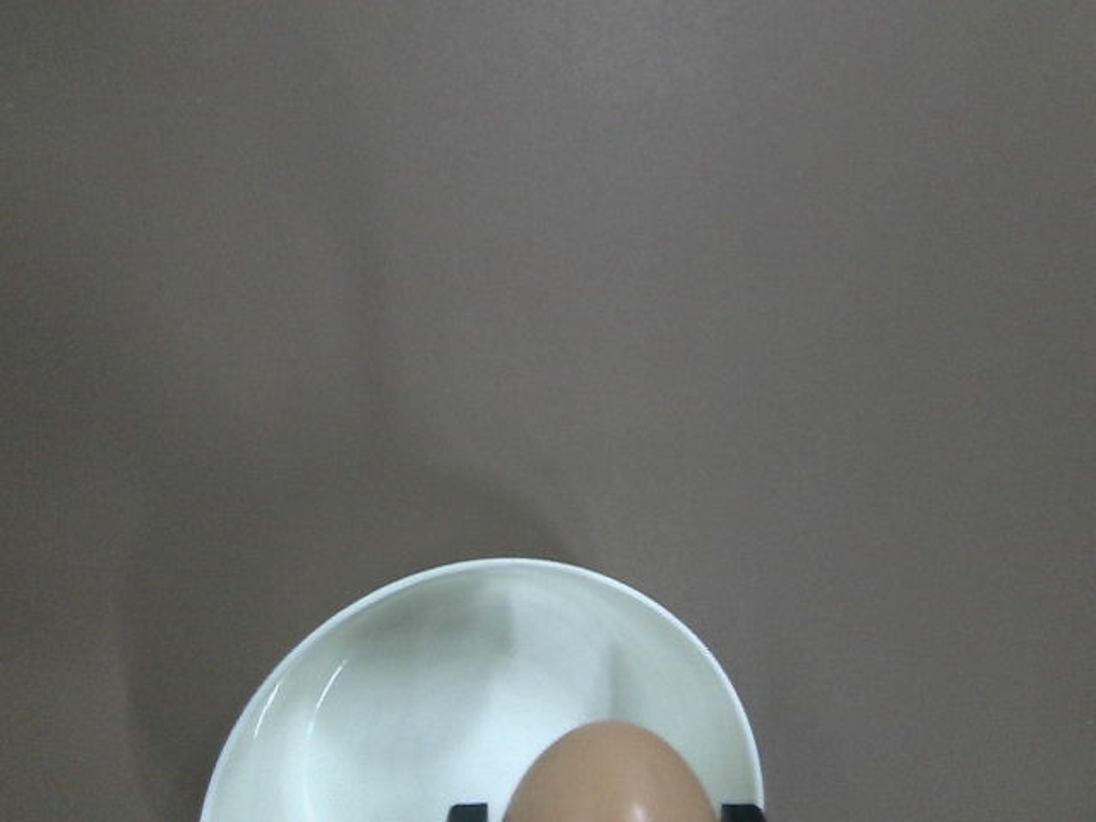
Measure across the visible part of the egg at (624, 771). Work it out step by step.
True span ≈ 3.4 cm
Edges: (526, 771), (692, 771)
Span in pixels = 692 - 526 = 166 px
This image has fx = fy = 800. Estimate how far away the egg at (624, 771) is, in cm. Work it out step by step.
Distance from the camera = focal length × true span / span in pixels = 800 × 3.4 / 166 = 16.4 cm
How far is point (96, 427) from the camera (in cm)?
19.2
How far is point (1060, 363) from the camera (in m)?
0.256
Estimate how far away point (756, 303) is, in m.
0.232
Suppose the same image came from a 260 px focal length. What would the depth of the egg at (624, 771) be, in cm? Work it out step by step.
Distance from the camera = focal length × true span / span in pixels = 260 × 3.4 / 166 = 5.3 cm
